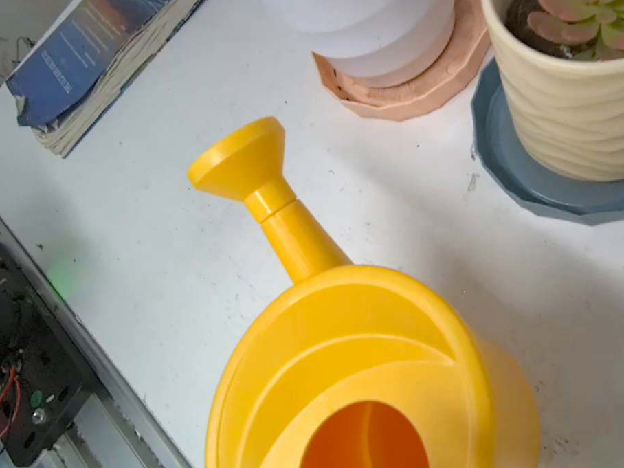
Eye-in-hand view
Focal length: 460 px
Prompt: what depth is the yellow watering can at (363, 382) at
Response: 142 millimeters

Prompt: what depth is point (227, 93) at
Response: 419 millimeters

Prompt: what depth is point (143, 352) at
Response: 363 millimeters

Prompt: what depth is point (301, 19) at
Response: 266 millimeters

